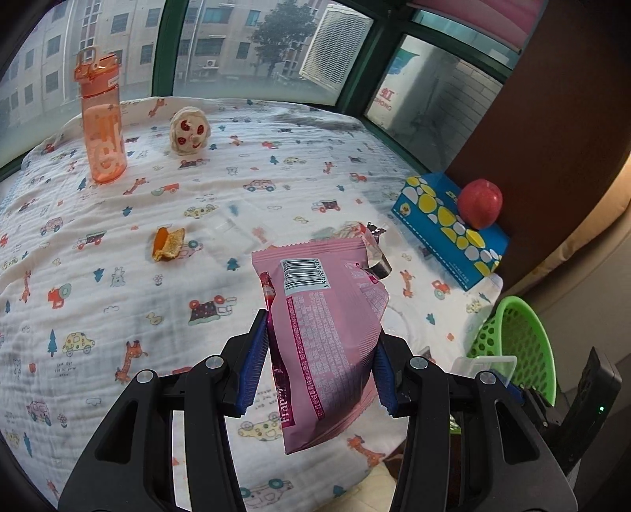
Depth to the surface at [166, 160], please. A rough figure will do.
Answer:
35 centimetres
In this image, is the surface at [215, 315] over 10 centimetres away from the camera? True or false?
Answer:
true
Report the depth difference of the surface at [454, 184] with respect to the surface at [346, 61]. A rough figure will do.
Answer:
-16 centimetres
